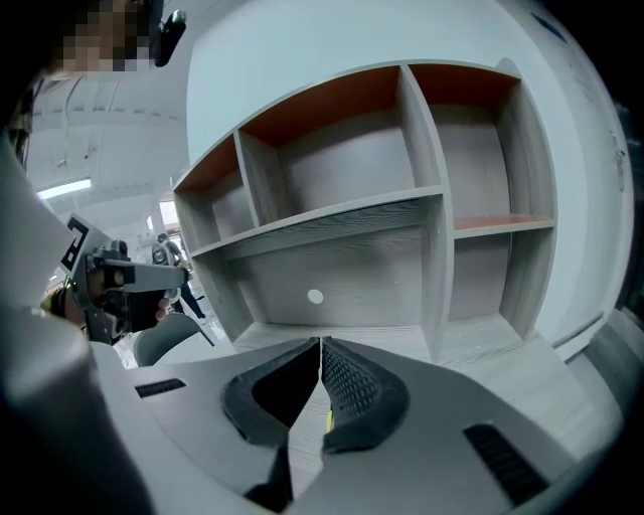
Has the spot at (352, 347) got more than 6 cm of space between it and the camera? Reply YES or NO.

YES

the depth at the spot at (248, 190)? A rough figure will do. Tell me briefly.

25 cm from the camera.

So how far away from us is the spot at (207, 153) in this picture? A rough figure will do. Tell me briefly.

The camera is 25 cm from the spot at (207, 153).

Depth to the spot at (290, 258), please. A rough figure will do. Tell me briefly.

Approximately 43 cm.

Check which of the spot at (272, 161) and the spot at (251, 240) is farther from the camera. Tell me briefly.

The spot at (251, 240) is further away.

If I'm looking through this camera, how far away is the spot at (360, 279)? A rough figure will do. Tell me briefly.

Close to 39 cm.

